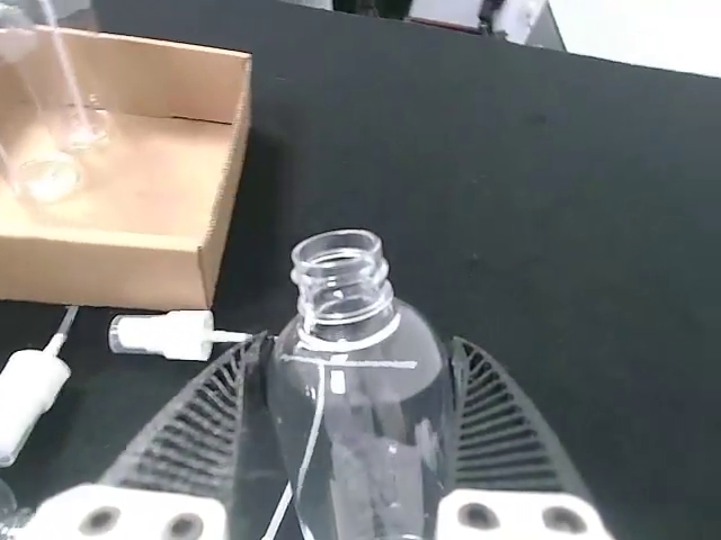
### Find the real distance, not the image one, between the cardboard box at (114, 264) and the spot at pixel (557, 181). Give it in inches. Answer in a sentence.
The cardboard box at (114, 264) and the spot at pixel (557, 181) are 10.5 in apart.

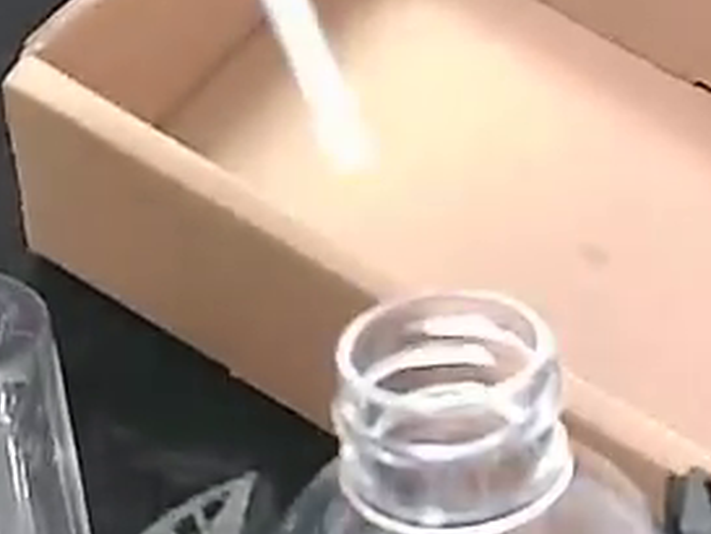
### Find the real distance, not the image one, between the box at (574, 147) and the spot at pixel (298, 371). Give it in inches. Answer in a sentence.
The box at (574, 147) and the spot at pixel (298, 371) are 4.2 in apart.

